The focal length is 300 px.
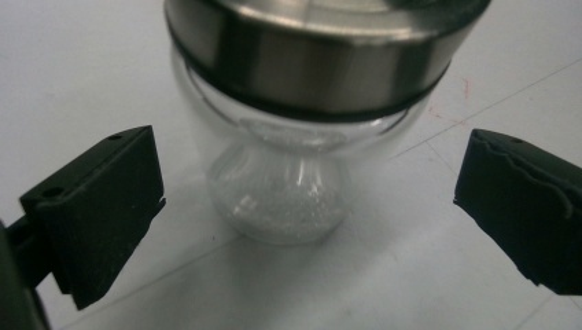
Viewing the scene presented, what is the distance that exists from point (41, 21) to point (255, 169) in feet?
0.561

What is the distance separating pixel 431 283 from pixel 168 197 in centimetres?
12.8

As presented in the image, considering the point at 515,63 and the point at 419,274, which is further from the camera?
the point at 515,63

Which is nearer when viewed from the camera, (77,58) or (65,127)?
(65,127)

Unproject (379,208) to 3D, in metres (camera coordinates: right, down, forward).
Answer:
(0.044, 0.022, 0.150)

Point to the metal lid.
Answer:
[309, 55]

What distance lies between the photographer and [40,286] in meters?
0.114

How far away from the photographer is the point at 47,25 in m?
0.186

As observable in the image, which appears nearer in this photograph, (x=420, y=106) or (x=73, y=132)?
(x=73, y=132)

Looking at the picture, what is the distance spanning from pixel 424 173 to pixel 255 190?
0.092 m

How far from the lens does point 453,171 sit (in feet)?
0.543

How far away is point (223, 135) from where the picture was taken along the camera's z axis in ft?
0.528

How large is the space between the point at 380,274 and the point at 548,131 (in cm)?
15.2

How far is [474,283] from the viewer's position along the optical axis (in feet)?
0.443

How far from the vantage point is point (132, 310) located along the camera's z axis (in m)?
0.116

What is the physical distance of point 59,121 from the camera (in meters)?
0.152

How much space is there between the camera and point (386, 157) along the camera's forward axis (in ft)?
0.543

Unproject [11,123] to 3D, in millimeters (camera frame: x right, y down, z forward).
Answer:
(-140, -21, 148)

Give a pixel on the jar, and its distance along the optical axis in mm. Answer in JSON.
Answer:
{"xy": [288, 171], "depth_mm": 155}
